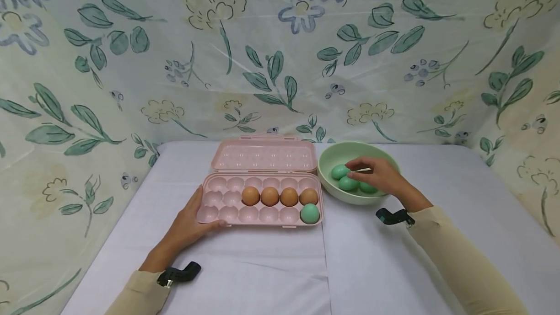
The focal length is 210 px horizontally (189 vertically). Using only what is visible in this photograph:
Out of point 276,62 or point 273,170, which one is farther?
point 273,170

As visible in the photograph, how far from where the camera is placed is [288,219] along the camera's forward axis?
49.9cm

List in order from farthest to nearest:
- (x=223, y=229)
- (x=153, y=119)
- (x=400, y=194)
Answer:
(x=153, y=119)
(x=223, y=229)
(x=400, y=194)

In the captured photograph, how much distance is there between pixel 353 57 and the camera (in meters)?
0.520

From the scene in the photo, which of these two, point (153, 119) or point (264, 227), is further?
point (153, 119)

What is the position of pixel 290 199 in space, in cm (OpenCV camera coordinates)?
(2.6, 11.4, 52.2)

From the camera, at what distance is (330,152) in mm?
597

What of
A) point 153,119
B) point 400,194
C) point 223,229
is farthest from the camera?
point 153,119

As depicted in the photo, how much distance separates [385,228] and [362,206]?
7.3 centimetres

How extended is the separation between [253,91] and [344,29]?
0.872 feet

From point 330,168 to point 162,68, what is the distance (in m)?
0.524

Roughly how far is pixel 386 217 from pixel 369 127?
1.137 feet

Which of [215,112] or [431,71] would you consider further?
[215,112]

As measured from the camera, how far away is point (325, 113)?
2.157ft

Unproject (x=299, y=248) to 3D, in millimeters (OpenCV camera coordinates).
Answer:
(42, 221, 468)

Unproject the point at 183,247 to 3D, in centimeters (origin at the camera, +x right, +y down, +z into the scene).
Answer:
(-19.7, 20.3, 43.9)

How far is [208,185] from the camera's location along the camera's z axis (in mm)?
567

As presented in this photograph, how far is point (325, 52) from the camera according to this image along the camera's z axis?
0.507m

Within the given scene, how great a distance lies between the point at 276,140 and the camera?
70.8 cm

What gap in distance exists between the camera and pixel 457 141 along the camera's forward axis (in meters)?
0.727

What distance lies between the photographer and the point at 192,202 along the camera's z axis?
0.498 metres

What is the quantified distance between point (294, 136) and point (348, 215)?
1.050 ft

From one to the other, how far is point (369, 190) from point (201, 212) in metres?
0.427
